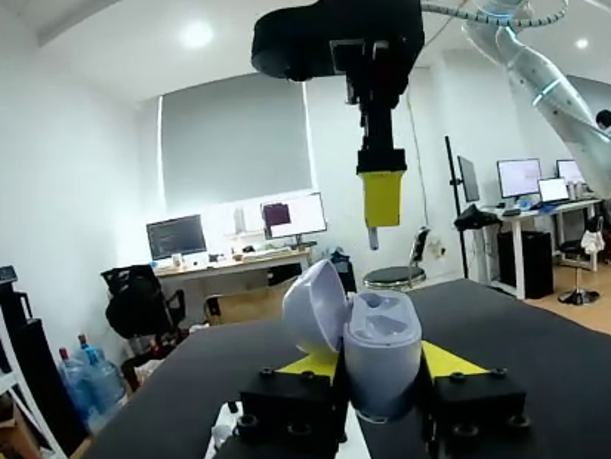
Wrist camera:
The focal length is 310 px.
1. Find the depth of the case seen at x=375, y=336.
9.2cm
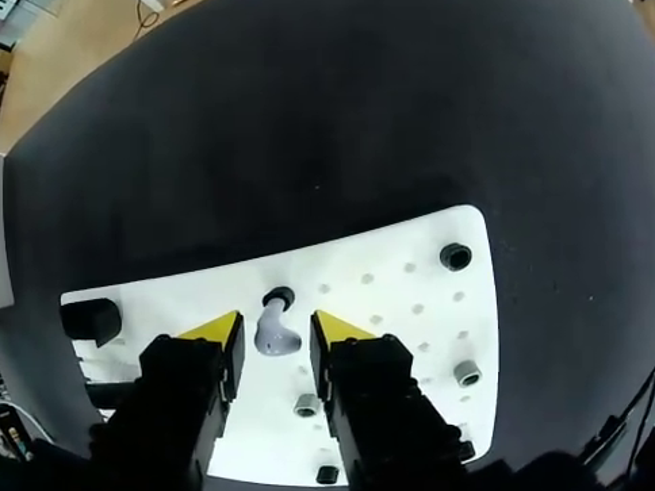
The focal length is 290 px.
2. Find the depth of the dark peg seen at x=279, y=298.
12.0cm
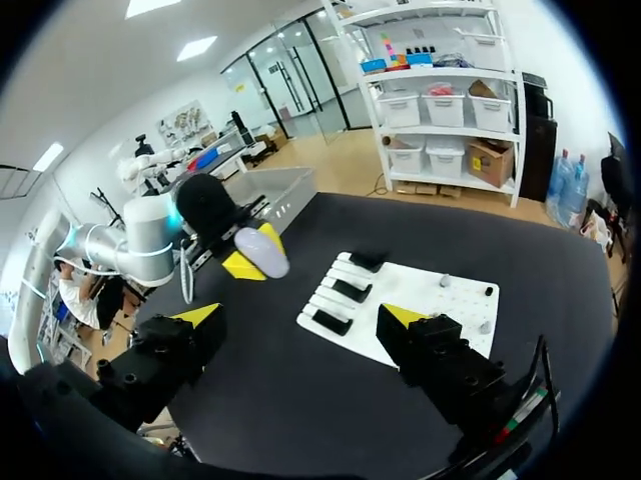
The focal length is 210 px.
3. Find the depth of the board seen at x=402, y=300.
28.2cm
